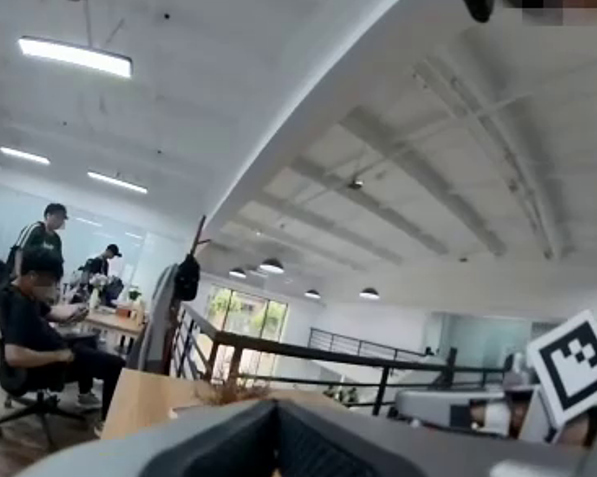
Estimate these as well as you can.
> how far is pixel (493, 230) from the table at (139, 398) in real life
About 629.6 centimeters apart.
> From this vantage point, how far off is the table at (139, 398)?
Looks like 67.9 centimeters.
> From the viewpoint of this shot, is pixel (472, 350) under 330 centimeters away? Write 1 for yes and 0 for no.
0
